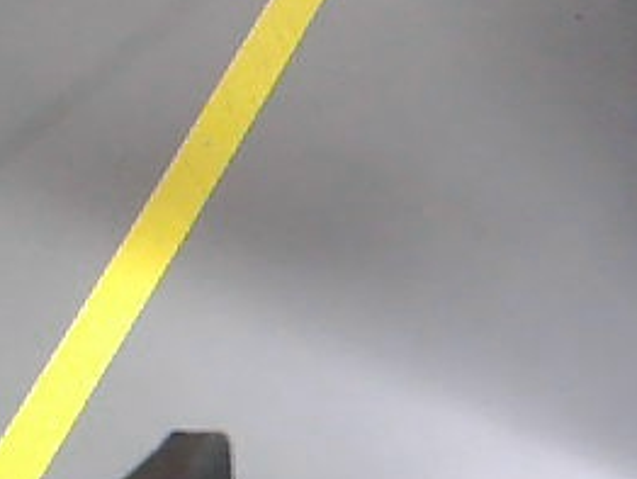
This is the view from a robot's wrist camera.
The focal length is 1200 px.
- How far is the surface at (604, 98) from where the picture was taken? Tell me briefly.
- 119.1 cm.
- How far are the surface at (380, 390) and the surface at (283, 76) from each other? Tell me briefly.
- Around 36.5 cm.
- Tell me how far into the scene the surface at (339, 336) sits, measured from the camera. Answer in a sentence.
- The camera is 114.9 cm from the surface at (339, 336).
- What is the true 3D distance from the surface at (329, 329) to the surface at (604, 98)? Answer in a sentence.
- They're about 35.8 cm apart.
